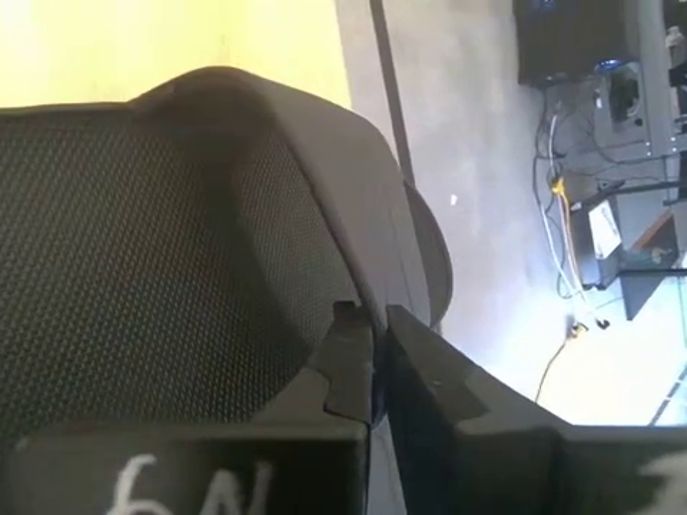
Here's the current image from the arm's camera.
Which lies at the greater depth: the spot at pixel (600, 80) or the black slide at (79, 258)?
the spot at pixel (600, 80)
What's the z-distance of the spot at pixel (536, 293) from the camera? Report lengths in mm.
2623 mm
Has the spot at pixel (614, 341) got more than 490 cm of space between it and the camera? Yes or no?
no
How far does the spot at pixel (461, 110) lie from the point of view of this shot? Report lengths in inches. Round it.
86 in
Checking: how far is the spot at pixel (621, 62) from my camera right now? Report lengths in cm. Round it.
237 cm
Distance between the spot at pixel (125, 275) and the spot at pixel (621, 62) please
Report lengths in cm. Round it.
284 cm
